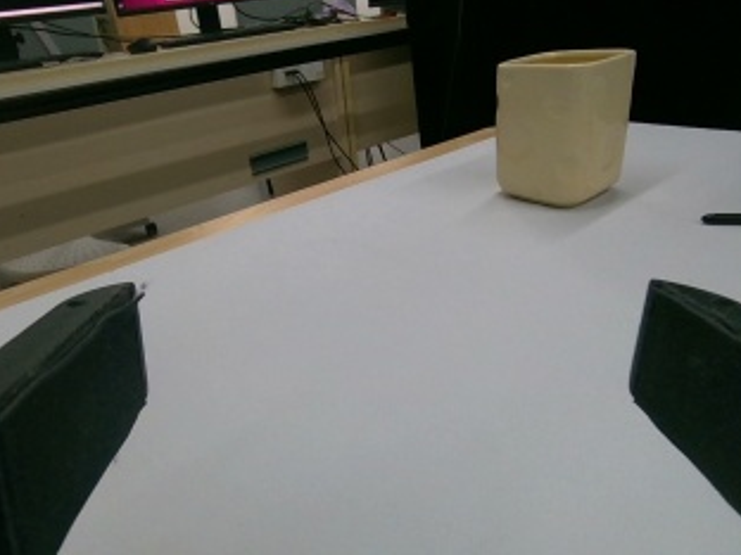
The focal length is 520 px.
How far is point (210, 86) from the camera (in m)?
1.439
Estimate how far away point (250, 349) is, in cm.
29.2
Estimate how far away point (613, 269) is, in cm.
32.1
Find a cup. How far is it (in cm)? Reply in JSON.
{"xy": [561, 86], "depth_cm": 36.9}
